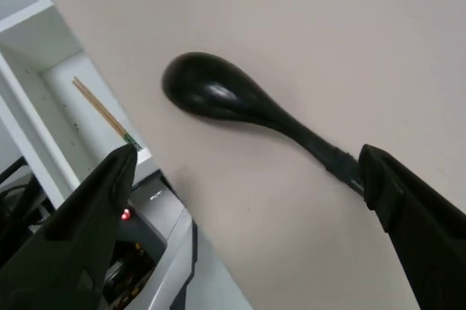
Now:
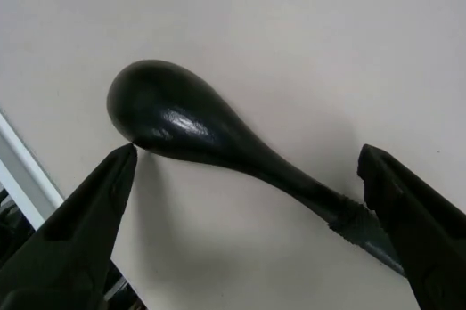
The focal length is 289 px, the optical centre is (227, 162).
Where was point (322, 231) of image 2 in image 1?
[317, 170]
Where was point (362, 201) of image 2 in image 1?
[347, 152]
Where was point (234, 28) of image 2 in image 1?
[264, 24]
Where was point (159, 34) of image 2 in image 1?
[210, 23]
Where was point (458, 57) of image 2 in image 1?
[417, 61]
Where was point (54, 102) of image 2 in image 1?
[131, 63]
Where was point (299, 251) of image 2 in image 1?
[301, 184]
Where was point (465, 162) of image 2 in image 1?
[419, 132]
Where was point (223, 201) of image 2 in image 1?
[248, 143]
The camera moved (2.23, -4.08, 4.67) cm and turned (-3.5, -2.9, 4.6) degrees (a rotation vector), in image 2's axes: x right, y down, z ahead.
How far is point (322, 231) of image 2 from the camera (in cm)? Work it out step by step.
In image 1: (317, 170)
Lens distortion: small
Without the rotation = (317, 170) rotated by (3.5, 2.9, -4.6) degrees = (333, 144)
Disparity in y = 144 - 231 = -87 px
Pixels from centre = 144 - 162 = -18 px
Depth = (focal length · move down - pixels from centre · move ahead) / disparity = (289 · (-4.08) - (-18) · 4.67) / (-87) = (-1179.12 - (-84.06)) / (-87) = -1095.06 / (-87) = 12.6 cm
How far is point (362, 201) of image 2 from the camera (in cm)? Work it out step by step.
In image 1: (347, 152)
Lens distortion: small
Without the rotation = (347, 152) rotated by (3.5, 2.9, -4.6) degrees = (363, 123)
Disparity in y = 123 - 201 = -78 px
Pixels from centre = 123 - 162 = -39 px
Depth = (focal length · move down - pixels from centre · move ahead) / disparity = (289 · (-4.08) - (-39) · 4.67) / (-78) = (-1179.12 - (-182.13)) / (-78) = -996.99 / (-78) = 12.8 cm
